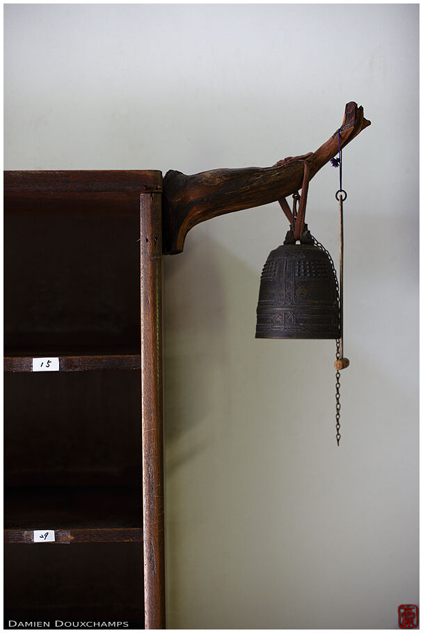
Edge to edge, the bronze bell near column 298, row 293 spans 0.12 m.
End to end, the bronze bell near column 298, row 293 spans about 0.18 m.
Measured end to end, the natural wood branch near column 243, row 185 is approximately 0.35 m.
